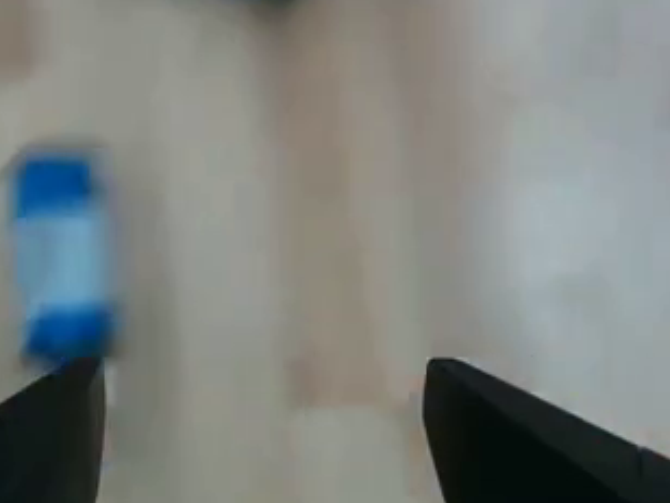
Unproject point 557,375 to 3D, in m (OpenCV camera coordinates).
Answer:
(0.071, 0.041, 0.248)

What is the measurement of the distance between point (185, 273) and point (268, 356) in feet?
0.14

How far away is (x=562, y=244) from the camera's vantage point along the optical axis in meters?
0.25

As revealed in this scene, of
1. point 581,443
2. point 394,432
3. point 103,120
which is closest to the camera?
point 581,443

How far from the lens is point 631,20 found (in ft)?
0.86

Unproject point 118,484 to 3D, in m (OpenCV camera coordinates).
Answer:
(-0.079, 0.086, 0.248)

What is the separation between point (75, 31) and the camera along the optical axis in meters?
0.27

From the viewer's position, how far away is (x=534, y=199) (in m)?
0.26

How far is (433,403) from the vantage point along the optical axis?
10.7 centimetres

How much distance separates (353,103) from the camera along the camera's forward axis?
0.864 ft

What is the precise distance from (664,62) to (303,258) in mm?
136

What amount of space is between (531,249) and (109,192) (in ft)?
0.50

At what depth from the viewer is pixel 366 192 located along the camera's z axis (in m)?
0.26

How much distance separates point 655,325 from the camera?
0.25 metres

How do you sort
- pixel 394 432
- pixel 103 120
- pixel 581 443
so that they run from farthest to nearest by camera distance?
pixel 103 120, pixel 394 432, pixel 581 443

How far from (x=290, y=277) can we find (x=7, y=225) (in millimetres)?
115

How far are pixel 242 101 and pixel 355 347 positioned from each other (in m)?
0.10

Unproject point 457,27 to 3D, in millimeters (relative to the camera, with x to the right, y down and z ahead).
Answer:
(42, -80, 265)

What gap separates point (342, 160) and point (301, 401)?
0.09 meters

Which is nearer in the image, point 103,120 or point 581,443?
point 581,443

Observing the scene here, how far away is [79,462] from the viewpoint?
0.09 metres

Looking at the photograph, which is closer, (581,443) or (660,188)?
(581,443)
